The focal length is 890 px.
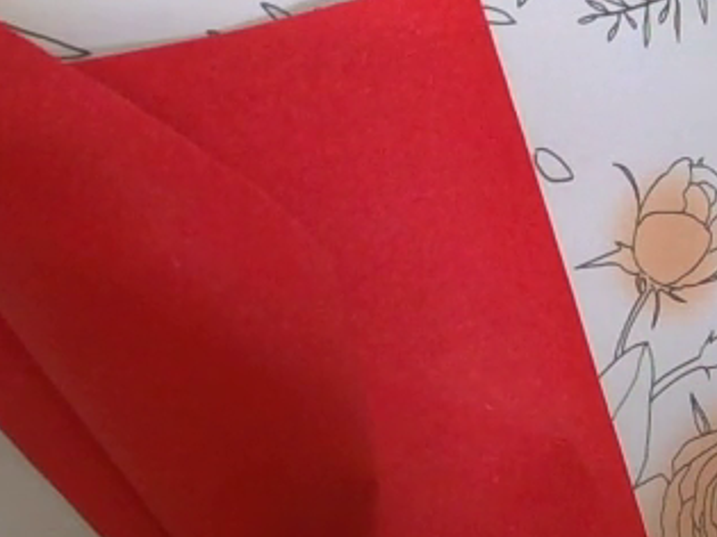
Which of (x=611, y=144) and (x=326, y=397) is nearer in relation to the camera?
(x=326, y=397)

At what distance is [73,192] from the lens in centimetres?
8.1

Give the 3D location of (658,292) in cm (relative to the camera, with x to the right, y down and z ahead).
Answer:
(3.9, 0.3, 11.7)

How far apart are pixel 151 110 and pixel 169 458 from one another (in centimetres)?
3.5

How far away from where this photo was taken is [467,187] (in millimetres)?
104

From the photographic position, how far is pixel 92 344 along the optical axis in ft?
0.273

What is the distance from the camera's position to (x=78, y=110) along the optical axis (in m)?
0.082

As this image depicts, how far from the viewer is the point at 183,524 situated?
0.087 metres

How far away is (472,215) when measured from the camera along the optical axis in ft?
0.340

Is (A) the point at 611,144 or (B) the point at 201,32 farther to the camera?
(A) the point at 611,144

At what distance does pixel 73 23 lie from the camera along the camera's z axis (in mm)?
89

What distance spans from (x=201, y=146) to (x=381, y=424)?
0.035 meters

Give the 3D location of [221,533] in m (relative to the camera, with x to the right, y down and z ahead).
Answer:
(-0.014, 0.027, 0.088)

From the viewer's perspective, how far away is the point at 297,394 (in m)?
0.089

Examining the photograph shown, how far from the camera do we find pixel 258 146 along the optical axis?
9.4 cm

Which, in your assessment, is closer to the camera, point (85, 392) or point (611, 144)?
point (85, 392)

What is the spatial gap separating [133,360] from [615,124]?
0.228 ft

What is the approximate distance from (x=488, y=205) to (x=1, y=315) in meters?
0.055

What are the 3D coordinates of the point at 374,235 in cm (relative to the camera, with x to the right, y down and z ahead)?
(0.2, -0.4, 9.8)

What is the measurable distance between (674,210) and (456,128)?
3.5 centimetres

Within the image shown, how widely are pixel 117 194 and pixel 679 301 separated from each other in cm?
7.5
